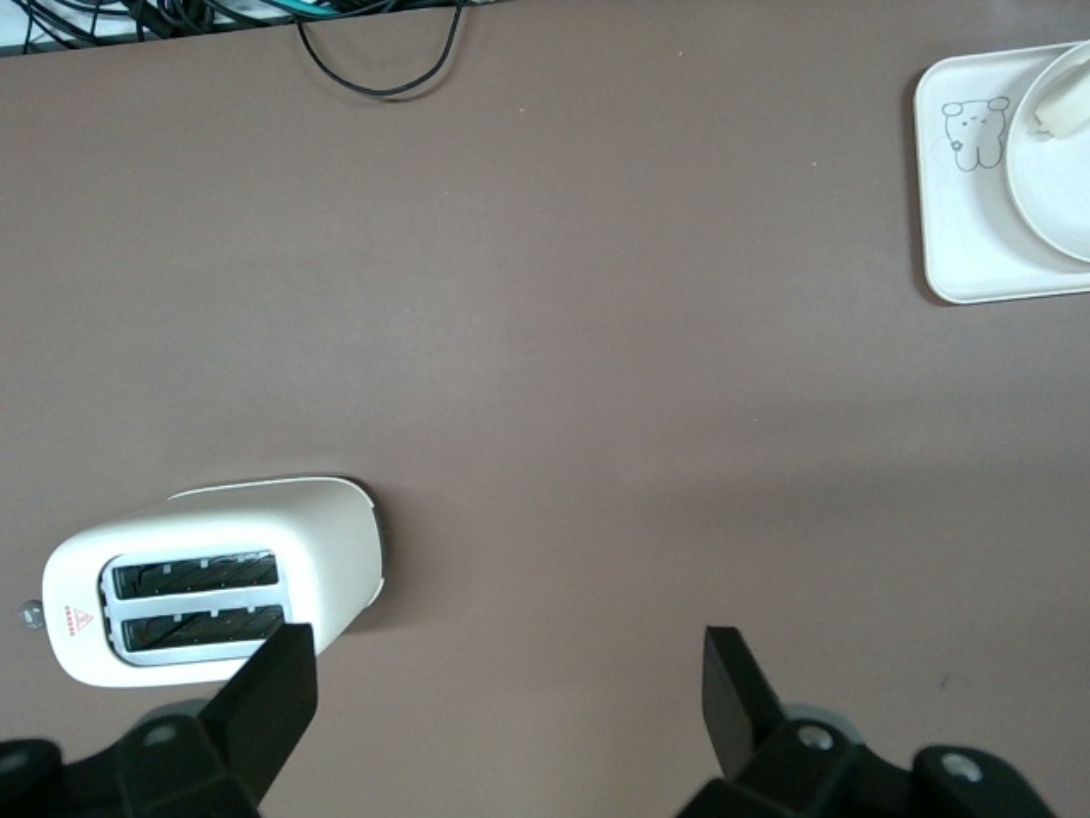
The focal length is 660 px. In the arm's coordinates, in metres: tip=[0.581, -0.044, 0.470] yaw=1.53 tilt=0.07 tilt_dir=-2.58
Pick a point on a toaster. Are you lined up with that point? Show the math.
Toaster: pixel (205, 576)
Where the gripper would land: (561, 466)
Offset right in the image ≈ -0.277 m
Offset up in the image ≈ -0.068 m
Image right, in the arm's axes = (cos(yaw), sin(yaw)) = (cos(1.53), sin(1.53)) = (0.041, 0.999)
Image up, in the arm's axes = (-sin(yaw), cos(yaw)) = (-0.999, 0.041)
Move = offset right · image right + offset up · image up = -0.277 · (0.041, 0.999) + (-0.068) · (-0.999, 0.041) = (0.057, -0.280) m
Goal = tip + move = (0.581, -0.044) + (0.057, -0.280) = (0.638, -0.324) m
Length of the move = √(0.057² + (-0.280)²) = 0.286 m
Lined up (within 0.02 m)? 0.286 ≥ 0.02, so no
